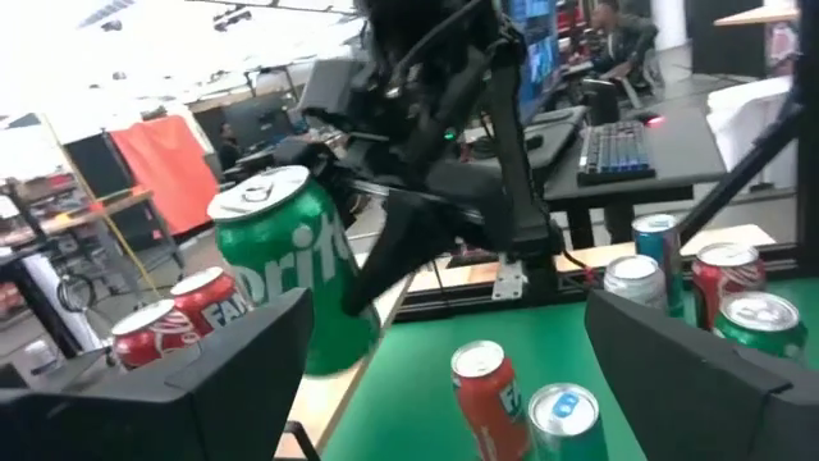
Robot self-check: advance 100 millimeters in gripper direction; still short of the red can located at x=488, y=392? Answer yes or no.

yes

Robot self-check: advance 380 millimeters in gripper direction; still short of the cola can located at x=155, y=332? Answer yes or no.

no

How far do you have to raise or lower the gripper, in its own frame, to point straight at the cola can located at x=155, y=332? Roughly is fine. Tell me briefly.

Should be 150 millimeters down.

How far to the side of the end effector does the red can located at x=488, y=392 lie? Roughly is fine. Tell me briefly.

62 millimeters to the right.

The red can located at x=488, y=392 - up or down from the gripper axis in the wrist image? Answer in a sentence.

Shift down.

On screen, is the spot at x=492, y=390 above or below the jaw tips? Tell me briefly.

The spot at x=492, y=390 appears below the jaw tips in the 2D image.

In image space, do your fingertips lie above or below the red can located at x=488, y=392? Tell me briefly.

In the camera image, the fingertips are above the red can located at x=488, y=392.

